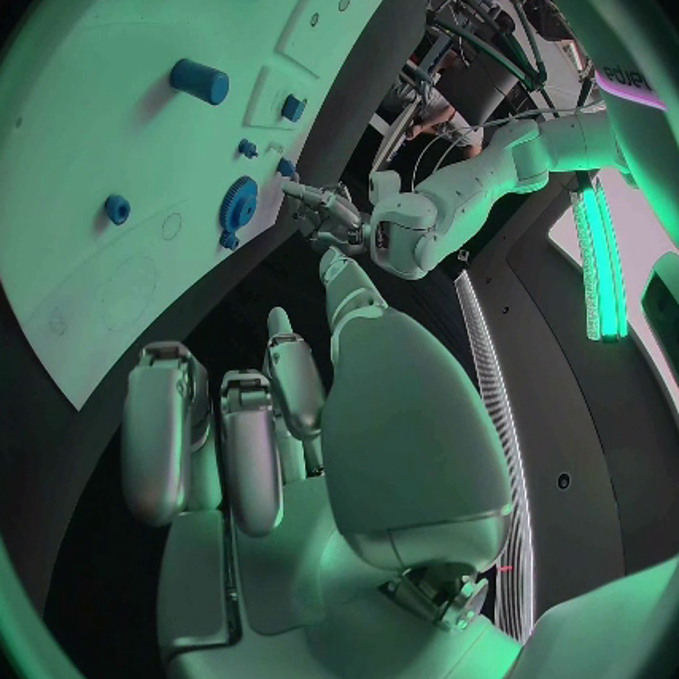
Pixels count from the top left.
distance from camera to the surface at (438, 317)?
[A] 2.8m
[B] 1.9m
B
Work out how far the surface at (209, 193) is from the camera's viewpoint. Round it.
0.2m
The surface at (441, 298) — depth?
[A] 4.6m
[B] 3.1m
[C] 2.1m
C
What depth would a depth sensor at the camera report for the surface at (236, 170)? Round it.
0.2m
